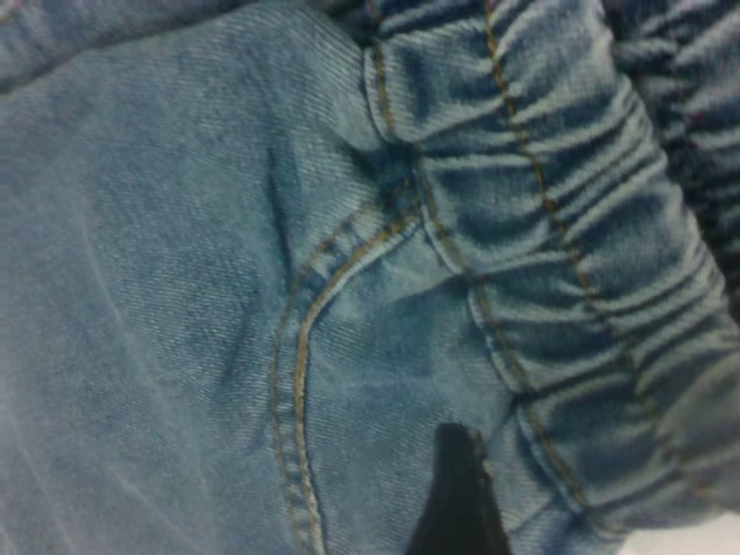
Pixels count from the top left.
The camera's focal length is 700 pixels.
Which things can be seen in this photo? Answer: A blue denim garment with a gathered band and stitched seams, a blurry dark object at the bottom edge, and a bit of pale surface in the corner.
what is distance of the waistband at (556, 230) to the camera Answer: Approx. 146 mm.
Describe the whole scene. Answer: A close-up view shows faded blue denim with a gathered, elastic-looking band running down the right side. A curved seam with two lines of tan stitching meets the band, and the fabric has light creases. A blurry dark shape pokes in from the bottom edge, and a pale surface shows at the lower right corner.
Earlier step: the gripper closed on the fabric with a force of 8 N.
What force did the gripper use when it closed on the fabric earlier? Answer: The gripper closed with a force of 8 N.
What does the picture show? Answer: It shows a close-up of a blue denim garment with a gathered band and tan stitching.
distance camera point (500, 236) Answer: Approx. 150 mm.
